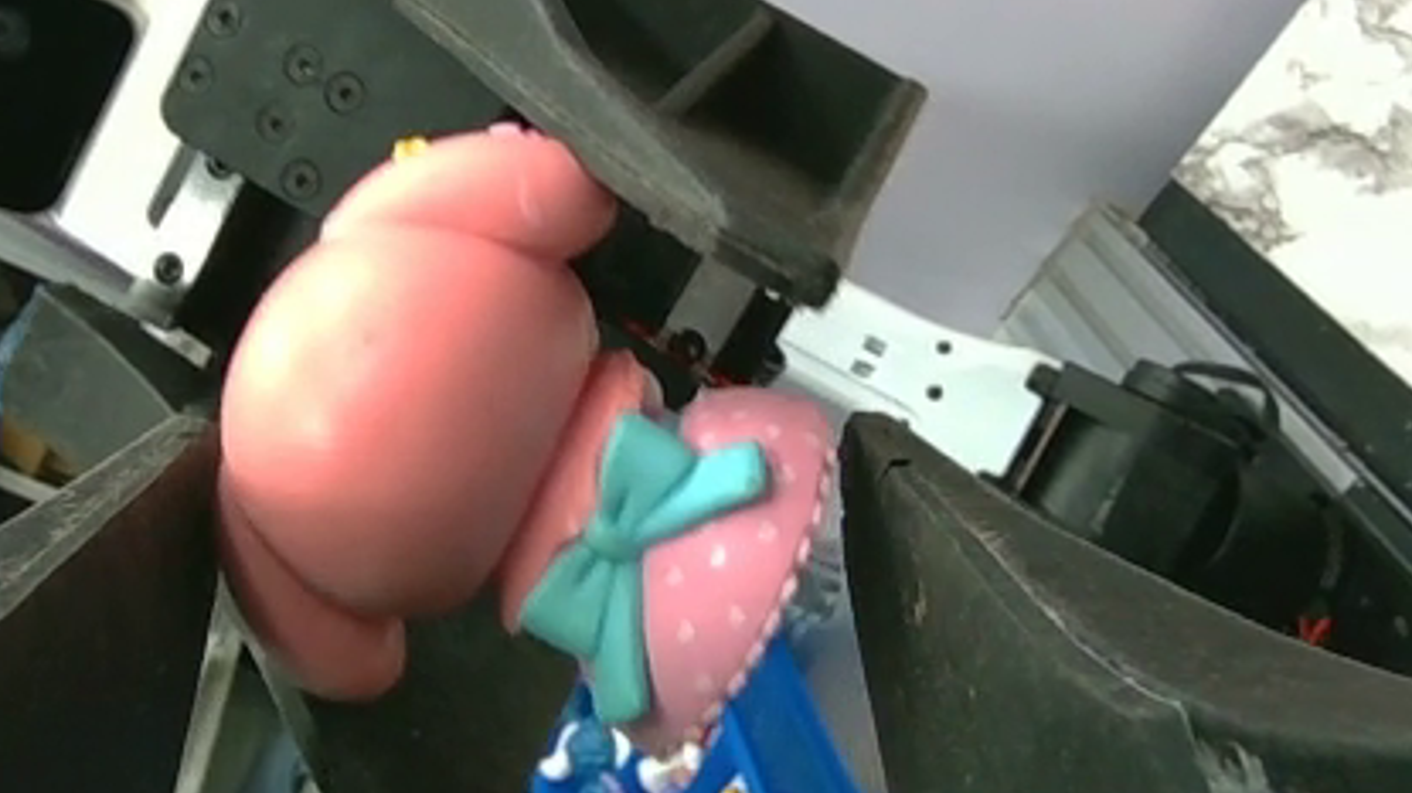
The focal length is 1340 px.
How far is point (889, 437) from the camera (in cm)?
13.6
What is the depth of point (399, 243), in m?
0.129
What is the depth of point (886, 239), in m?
0.807
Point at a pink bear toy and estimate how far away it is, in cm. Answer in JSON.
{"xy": [433, 437], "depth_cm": 12.3}
